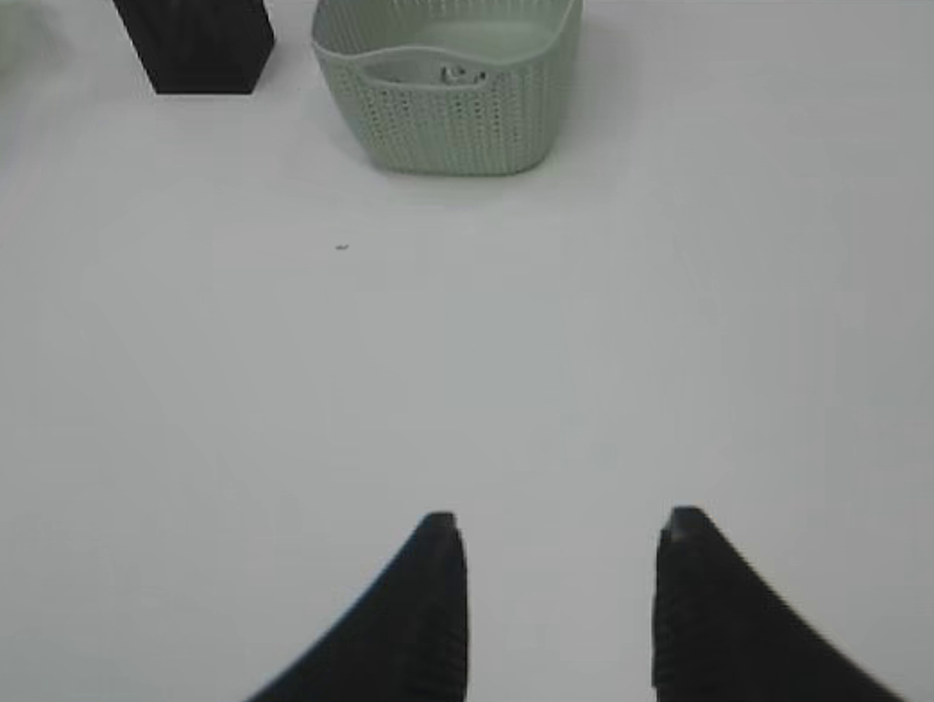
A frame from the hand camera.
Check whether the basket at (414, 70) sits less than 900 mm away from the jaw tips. yep
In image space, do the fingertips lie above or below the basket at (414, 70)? below
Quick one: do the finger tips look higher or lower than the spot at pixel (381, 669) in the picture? higher
